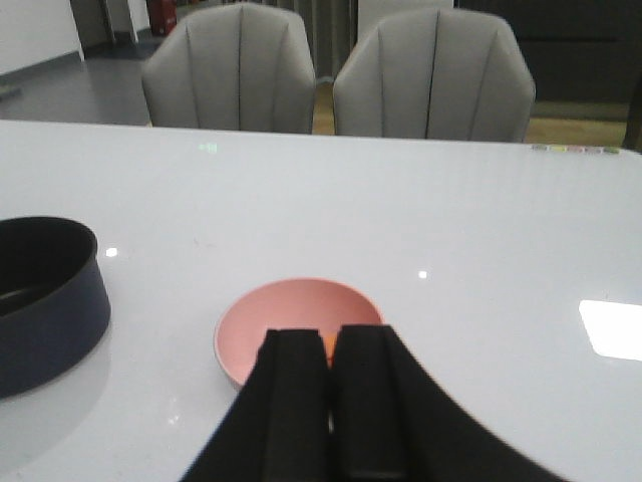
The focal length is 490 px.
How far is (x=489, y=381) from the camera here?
0.416m

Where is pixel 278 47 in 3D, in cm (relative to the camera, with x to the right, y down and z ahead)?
(-12.4, -48.4, 130.8)

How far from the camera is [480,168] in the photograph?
0.775m

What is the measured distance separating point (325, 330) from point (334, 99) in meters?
0.881

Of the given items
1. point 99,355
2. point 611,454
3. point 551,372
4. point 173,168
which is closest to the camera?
point 611,454

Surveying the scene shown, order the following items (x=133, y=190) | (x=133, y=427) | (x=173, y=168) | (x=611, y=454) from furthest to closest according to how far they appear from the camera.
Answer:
(x=173, y=168)
(x=133, y=190)
(x=133, y=427)
(x=611, y=454)

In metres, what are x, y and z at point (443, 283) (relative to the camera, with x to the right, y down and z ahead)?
(0.128, 0.057, 0.529)

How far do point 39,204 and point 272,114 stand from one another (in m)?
0.751

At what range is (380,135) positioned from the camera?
51.46 inches

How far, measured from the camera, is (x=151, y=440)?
1.244 feet

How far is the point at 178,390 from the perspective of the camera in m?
0.418

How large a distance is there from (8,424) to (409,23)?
119.8cm

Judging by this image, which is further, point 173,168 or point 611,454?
point 173,168

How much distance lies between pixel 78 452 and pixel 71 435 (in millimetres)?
19

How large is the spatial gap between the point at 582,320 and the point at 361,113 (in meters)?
0.882

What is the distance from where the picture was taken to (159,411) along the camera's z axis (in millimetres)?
401

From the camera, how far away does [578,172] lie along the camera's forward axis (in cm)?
75.1

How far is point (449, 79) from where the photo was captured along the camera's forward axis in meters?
1.267

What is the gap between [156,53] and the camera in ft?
4.274

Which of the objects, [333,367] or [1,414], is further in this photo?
[1,414]

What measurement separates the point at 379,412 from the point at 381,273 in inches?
18.19

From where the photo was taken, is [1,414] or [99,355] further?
[99,355]

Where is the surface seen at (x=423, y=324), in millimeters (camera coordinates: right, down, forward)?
(95, 91, 475)
